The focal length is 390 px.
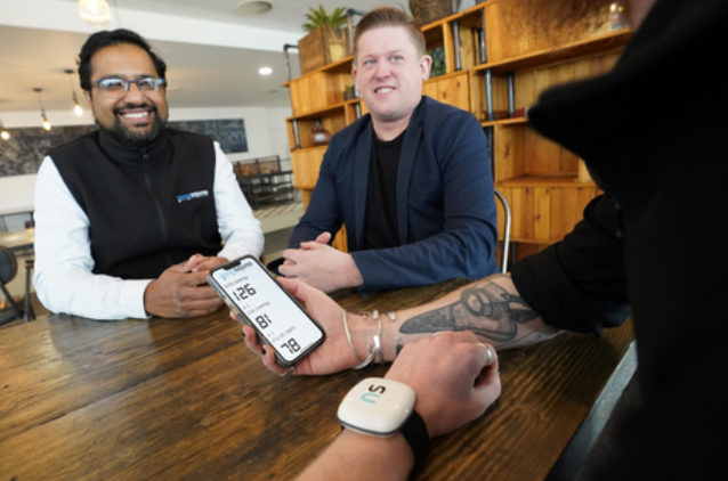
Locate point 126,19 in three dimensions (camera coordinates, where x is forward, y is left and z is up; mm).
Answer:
(4758, 2877, 2670)

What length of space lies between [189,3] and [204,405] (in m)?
5.57

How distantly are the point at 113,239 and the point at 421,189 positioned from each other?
1146mm

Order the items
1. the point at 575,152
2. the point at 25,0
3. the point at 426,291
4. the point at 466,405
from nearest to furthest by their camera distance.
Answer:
1. the point at 575,152
2. the point at 466,405
3. the point at 426,291
4. the point at 25,0

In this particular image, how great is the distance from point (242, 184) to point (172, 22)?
18.8 ft

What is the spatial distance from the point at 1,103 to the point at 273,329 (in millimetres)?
11497

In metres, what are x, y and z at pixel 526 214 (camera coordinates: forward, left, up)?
(2.68, -1.11, 0.17)

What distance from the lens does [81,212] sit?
142 cm

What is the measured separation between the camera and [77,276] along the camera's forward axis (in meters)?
1.19

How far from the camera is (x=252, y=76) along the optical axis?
332 inches

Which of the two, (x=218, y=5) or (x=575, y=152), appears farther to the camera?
(x=218, y=5)

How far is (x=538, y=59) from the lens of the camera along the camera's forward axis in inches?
97.6

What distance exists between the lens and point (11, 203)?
10.2 meters

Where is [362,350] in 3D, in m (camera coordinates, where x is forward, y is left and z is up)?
(0.67, 0.00, -0.19)

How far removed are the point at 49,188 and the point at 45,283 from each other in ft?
1.24

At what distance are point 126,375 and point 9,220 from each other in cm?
1154

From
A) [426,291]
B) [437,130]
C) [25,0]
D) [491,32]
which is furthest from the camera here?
[25,0]

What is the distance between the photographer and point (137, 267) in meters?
1.53

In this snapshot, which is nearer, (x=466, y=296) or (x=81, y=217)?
(x=466, y=296)

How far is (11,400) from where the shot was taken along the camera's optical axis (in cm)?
68

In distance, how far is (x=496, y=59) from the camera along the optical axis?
258cm

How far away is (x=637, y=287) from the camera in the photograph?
288 mm

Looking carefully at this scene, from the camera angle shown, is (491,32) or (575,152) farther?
(491,32)
